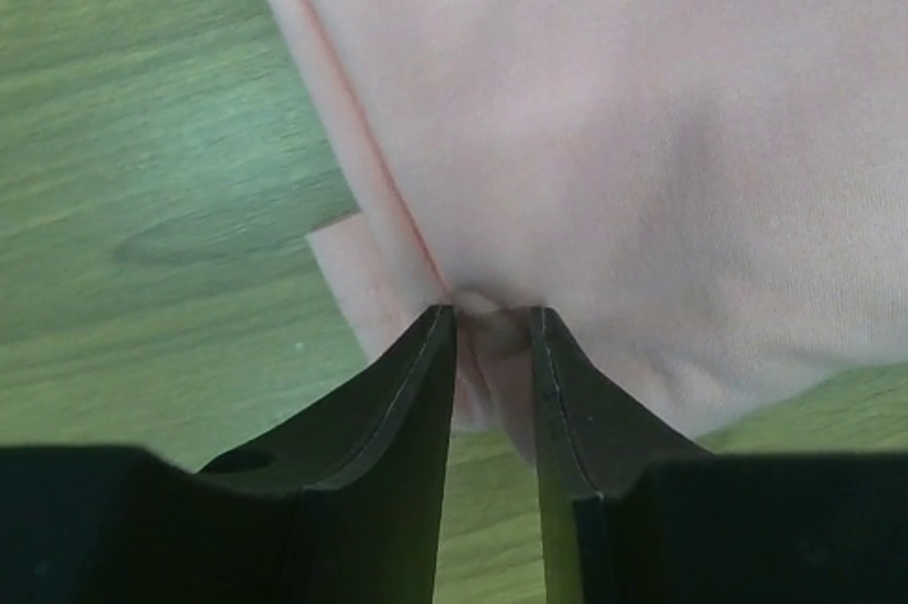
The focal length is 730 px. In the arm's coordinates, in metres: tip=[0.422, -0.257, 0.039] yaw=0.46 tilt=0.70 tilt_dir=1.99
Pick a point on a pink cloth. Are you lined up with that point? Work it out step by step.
Pink cloth: at (716, 66)
Spot straight below the gripper: (490, 316)
Offset right in the picture ≈ 0.045 m
Offset up in the picture ≈ 0.052 m
Picture right, in the arm's axes = (cos(yaw), sin(yaw)) = (cos(0.46), sin(0.46)) = (0.896, 0.444)
Picture up, in the arm's axes = (-sin(yaw), cos(yaw)) = (-0.444, 0.896)
Move = offset right × picture right + offset up × picture up = 0.045 × (0.896, 0.444) + 0.052 × (-0.444, 0.896) = (0.017, 0.067) m
Target = tip + move = (0.422, -0.257) + (0.017, 0.067) = (0.439, -0.190) m
Length of the move = √(0.017² + 0.067²) = 0.069 m
Lined up (within 0.02 m)? 0.069 ≥ 0.02, so no
